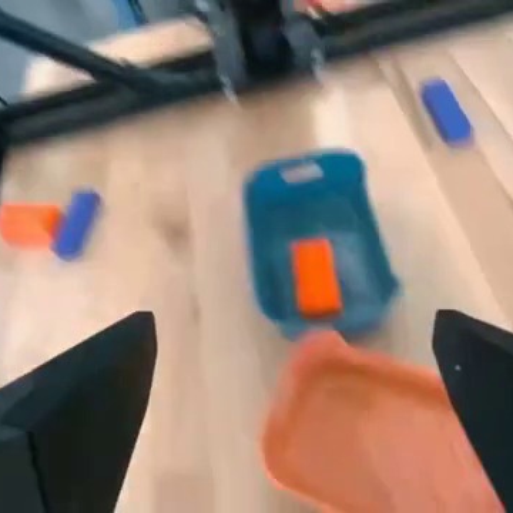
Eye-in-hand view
On a centred gripper, which side is a bumper pad against the orange tray at <369, 453> least needed, right or left?
(a) right (b) left
Answer:
(b)
From the camera's view, which way would the blue block at <445, 111> have to be slid to move it away from the gripper, right or left?
(a) left (b) right
Answer:
(b)
